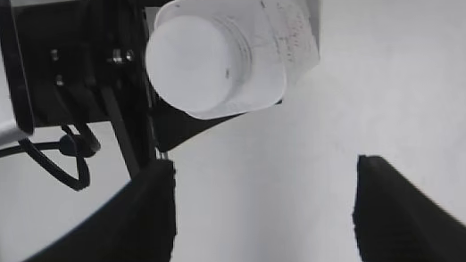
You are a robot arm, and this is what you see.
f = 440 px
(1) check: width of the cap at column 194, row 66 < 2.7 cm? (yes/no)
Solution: no
